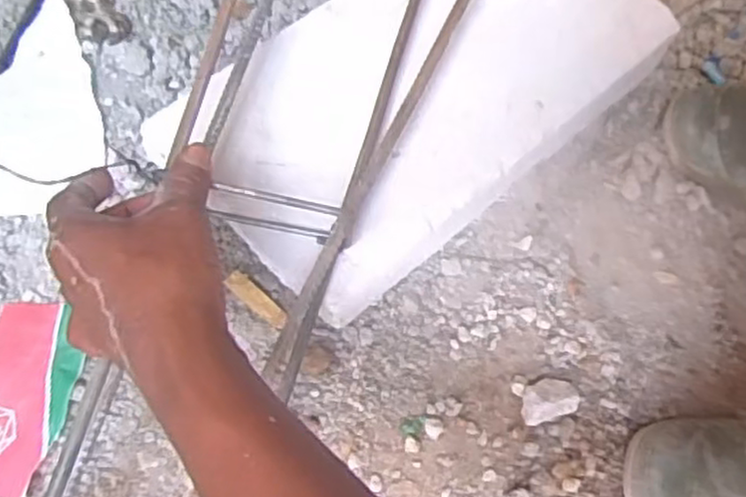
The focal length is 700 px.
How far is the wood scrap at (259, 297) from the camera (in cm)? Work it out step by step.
Endpoints: (228, 275), (283, 326)
True size: about 5.8 cm
Size in the image = sqrt((283 - 228)^2 + (326 - 275)^2) = 75 px
Distance = focal length * true size / size in the image = 700 * 5.8 / 75 = 54.1 cm
